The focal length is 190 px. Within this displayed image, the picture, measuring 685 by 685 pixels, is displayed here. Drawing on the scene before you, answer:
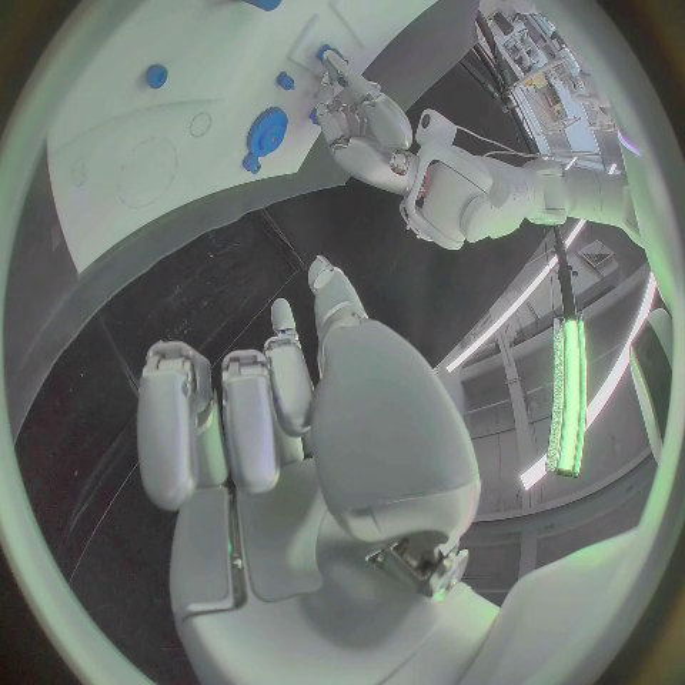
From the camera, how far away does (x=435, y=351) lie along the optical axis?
4.105ft

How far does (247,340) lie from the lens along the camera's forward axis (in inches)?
29.91

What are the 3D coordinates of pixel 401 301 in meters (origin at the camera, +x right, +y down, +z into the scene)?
(0.390, -0.191, 1.094)

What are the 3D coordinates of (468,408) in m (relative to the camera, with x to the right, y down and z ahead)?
(2.054, 0.829, 2.495)

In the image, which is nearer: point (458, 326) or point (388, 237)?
point (388, 237)

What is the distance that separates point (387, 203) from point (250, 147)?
0.82 m

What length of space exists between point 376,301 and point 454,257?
515 millimetres

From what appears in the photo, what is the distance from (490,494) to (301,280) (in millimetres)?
3011

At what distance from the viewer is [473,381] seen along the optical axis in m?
2.55

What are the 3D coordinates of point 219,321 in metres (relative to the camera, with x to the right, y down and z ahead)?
(-0.467, -0.065, 0.683)

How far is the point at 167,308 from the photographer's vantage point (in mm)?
538

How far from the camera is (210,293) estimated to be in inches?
25.94

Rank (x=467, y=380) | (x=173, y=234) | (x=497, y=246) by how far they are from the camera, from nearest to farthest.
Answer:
(x=173, y=234), (x=497, y=246), (x=467, y=380)

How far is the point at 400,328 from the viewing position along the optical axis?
1.18 m

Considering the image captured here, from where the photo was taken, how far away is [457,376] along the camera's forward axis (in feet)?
8.21

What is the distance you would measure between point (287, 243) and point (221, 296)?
0.41 meters

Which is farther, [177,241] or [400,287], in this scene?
[400,287]

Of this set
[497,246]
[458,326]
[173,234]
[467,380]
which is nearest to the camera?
[173,234]

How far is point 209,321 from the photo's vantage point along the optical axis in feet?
2.15

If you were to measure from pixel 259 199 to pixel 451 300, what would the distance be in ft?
3.77

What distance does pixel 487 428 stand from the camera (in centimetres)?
219.0

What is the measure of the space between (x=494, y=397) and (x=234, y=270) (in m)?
3.27
